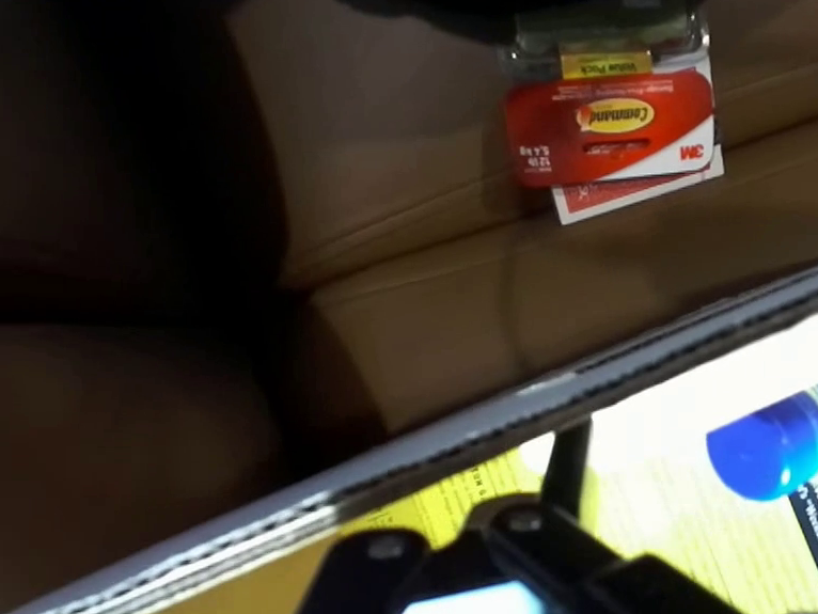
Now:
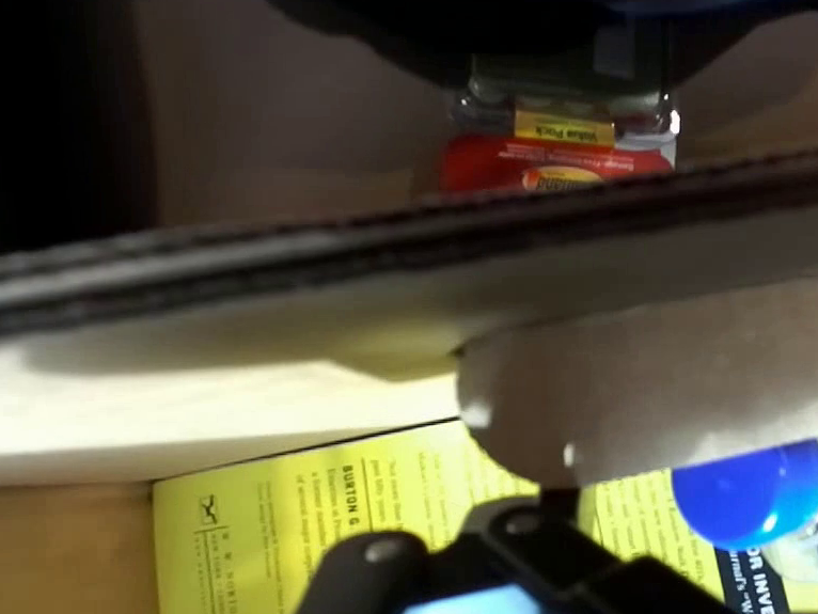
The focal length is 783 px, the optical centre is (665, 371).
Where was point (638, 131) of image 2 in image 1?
[672, 53]
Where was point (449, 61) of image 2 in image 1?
[495, 24]
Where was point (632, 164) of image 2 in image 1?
[672, 86]
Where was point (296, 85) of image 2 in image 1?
[373, 67]
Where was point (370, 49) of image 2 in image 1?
[427, 23]
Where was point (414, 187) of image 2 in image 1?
[485, 139]
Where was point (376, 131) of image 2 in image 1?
[445, 96]
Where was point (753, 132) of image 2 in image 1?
[781, 32]
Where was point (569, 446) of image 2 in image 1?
moved
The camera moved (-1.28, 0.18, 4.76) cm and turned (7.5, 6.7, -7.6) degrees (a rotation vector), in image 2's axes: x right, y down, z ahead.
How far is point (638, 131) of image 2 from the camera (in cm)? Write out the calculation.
Same point in image 1: (672, 53)
Lens distortion: small
With the camera's turn undone = (672, 53) rotated by (-7.5, -6.7, 7.6) degrees = (616, 164)
Disparity in y = 164 - 131 = 33 px
Pixels from centre = 164 - 371 = -207 px
Depth = (focal length * move down - pixels from centre * move ahead) / disparity = (783 * 0.18 - (-207) * 4.76) / 33 = (140.94 - (-985.32)) / 33 = 1126.26 / 33 = 34.1 cm
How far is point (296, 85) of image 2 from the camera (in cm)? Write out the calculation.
Same point in image 1: (373, 67)
Lens distortion: small
With the camera's turn undone = (373, 67) rotated by (-7.5, -6.7, 7.6) degrees = (317, 127)
Disparity in y = 127 - 85 = 42 px
Pixels from centre = 127 - 371 = -244 px
Depth = (focal length * move down - pixels from centre * move ahead) / disparity = (783 * 0.18 - (-244) * 4.76) / 42 = (140.94 - (-1161.44)) / 42 = 1302.38 / 42 = 31.0 cm
